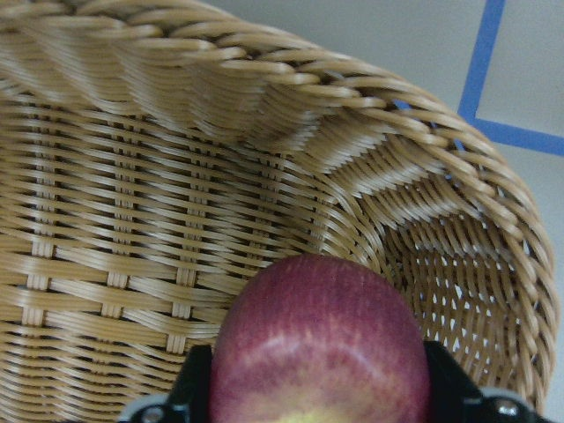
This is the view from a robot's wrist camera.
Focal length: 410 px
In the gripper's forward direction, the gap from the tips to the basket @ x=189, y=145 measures 0.039 meters.
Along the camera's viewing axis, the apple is 0.115 meters out.
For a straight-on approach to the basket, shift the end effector 0.056 meters left and 0.084 meters up.
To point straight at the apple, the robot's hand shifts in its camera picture up.
